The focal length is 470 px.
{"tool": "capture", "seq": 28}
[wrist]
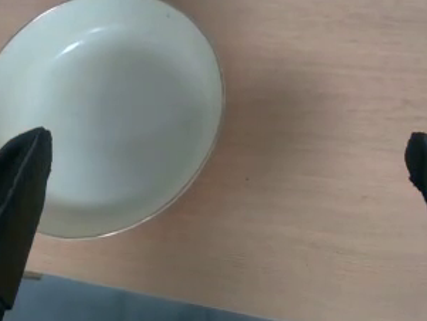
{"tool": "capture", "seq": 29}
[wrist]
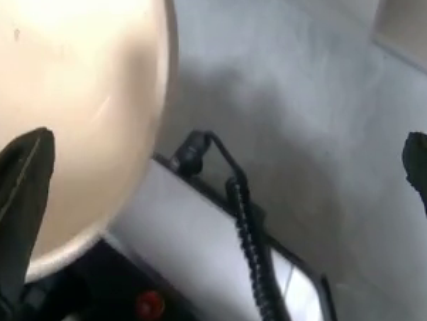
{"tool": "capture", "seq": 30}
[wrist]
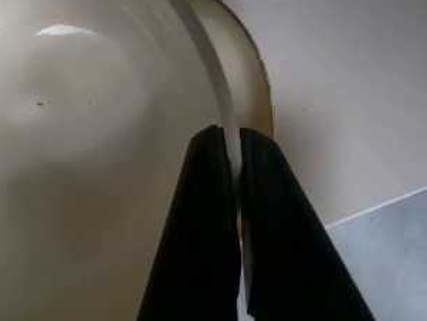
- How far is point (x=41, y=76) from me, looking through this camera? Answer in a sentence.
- The depth is 18.0cm.
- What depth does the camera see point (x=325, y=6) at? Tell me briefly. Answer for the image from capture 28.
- Looks like 30.6cm.
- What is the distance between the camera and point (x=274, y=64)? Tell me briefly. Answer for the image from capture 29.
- Around 68.4cm.
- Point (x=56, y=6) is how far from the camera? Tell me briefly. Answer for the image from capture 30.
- 16.9cm.
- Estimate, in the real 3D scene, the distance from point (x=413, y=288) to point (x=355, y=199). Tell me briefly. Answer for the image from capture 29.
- Somewhere around 14.2cm.
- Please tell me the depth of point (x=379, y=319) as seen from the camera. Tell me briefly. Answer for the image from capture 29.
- 65.9cm or so.
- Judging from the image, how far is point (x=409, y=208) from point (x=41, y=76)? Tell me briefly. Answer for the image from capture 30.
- Estimated: 48.5cm.
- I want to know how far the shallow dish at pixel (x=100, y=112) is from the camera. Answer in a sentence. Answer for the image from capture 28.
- It's about 29.3cm away.
